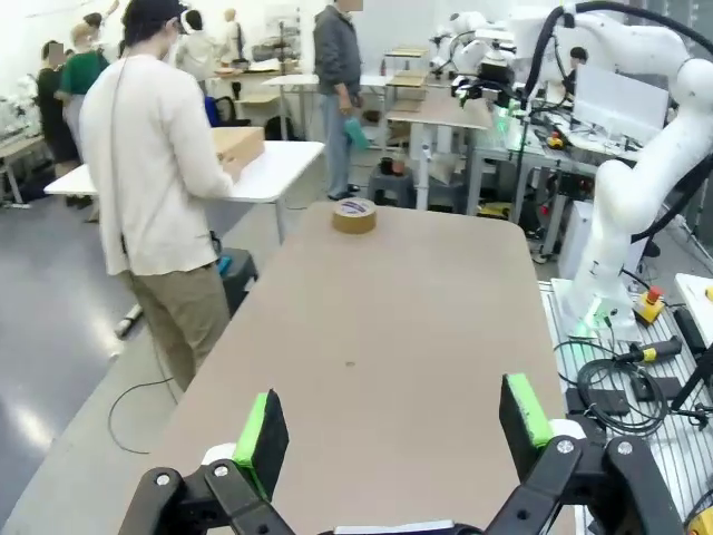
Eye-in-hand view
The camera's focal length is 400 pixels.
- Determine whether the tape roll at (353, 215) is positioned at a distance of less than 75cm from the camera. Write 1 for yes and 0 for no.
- 0
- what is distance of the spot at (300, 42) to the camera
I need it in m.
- 4.250m.
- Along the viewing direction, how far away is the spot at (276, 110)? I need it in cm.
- 374.6cm.
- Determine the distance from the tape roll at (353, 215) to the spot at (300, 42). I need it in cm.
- 423.0cm.
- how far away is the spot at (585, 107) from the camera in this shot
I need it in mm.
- 2000mm.
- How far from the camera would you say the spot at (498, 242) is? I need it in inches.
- 38.0in.
